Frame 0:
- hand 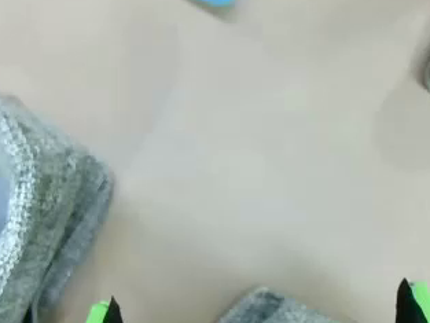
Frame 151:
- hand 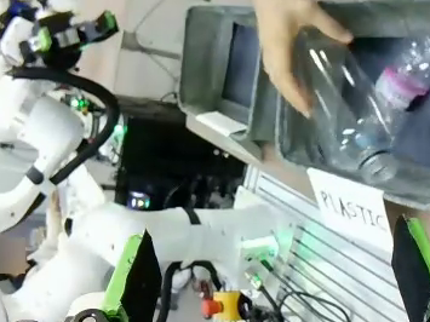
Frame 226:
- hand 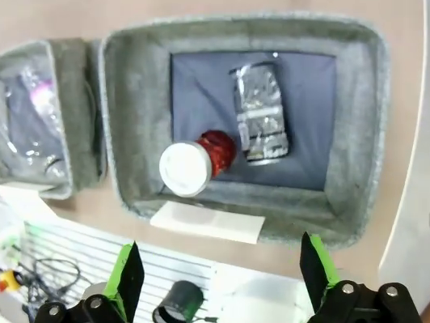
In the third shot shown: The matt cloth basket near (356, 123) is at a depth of 300 millimetres.
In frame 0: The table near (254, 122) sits 259 millimetres from the camera.
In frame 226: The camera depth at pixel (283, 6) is 324 millimetres.
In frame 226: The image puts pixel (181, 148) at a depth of 260 millimetres.
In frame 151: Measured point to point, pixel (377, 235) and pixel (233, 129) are 338 millimetres apart.
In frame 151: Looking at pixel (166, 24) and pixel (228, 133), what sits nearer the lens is pixel (228, 133).
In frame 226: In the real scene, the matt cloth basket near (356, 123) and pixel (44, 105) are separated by 418 millimetres, point to point.
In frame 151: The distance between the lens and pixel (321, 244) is 850 millimetres.
